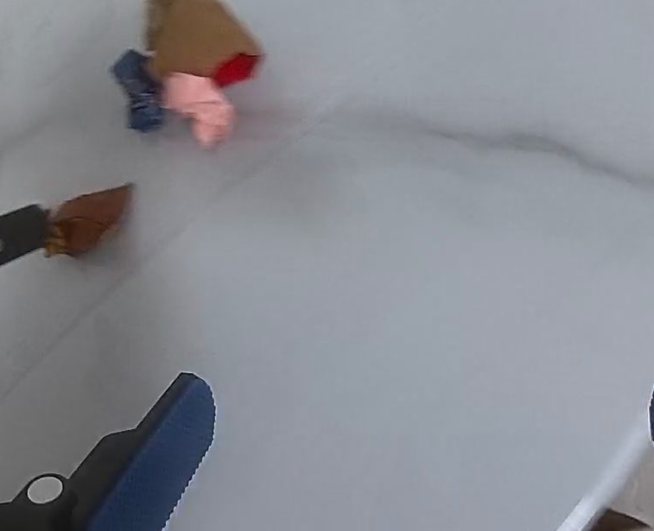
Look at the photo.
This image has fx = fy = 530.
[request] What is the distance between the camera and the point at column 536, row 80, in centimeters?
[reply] 25.4 centimeters
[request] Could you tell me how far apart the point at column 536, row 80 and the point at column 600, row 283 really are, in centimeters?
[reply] 11.7 centimeters
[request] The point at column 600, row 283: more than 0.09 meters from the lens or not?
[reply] Yep
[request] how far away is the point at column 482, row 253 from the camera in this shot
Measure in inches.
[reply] 9.1 inches
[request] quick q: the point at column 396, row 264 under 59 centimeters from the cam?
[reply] Yep
